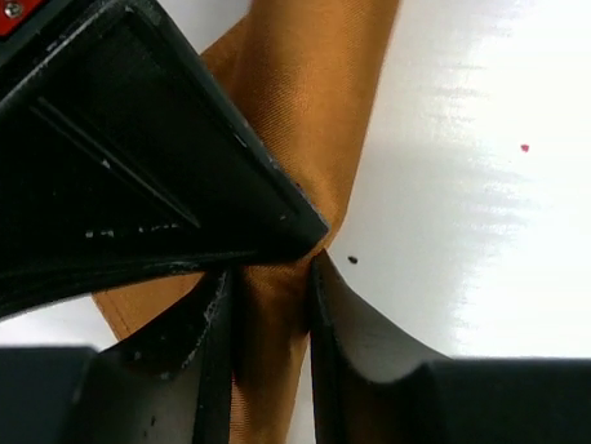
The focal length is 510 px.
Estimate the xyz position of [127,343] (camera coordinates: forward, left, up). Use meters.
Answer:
(0.085, 0.028, -0.020)

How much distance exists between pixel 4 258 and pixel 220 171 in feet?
0.14

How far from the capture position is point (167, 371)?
67 millimetres

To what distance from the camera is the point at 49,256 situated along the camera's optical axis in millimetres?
95

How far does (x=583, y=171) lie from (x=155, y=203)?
110 millimetres

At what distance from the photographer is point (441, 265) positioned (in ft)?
0.48

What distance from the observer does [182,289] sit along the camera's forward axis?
16.2cm

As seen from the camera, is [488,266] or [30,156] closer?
[30,156]

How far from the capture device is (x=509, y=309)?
0.474 feet

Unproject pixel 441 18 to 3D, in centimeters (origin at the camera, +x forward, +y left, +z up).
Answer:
(13.7, -4.0, 5.6)

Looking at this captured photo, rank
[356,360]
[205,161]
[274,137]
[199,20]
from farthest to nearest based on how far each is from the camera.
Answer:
1. [199,20]
2. [274,137]
3. [205,161]
4. [356,360]

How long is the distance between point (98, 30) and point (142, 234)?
4.1 centimetres

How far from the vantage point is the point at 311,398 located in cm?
16.2

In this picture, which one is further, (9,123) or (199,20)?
(199,20)

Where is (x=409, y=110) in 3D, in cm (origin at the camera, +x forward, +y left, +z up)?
(14.3, -3.2, 3.2)

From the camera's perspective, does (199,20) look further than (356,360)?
Yes

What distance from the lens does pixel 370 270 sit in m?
0.15

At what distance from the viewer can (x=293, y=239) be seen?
12.3cm

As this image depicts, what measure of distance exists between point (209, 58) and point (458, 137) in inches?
3.01

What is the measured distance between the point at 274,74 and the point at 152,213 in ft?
0.18

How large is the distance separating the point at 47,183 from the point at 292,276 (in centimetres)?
6.6

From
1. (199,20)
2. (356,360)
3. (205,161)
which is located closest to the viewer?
(356,360)

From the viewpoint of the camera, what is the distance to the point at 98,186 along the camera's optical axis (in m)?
0.09
